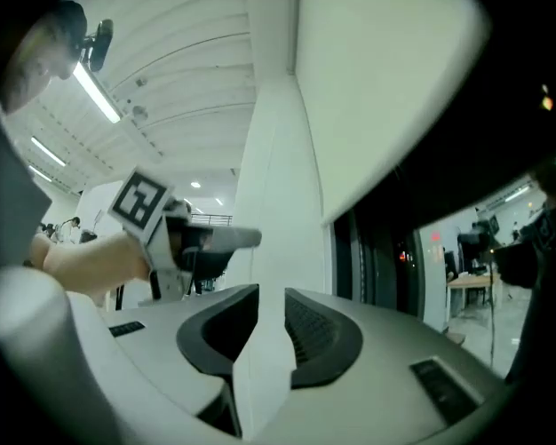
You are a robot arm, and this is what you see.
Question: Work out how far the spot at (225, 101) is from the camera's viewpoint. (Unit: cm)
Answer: Looks like 102.9 cm.

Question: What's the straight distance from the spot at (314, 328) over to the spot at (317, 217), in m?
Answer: I'd say 0.280 m.

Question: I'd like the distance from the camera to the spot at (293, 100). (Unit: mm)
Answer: I'd say 483 mm.

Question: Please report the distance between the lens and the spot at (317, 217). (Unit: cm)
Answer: I'd estimate 32.4 cm.

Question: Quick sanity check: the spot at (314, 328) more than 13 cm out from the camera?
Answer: no

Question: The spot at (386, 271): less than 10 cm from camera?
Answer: no

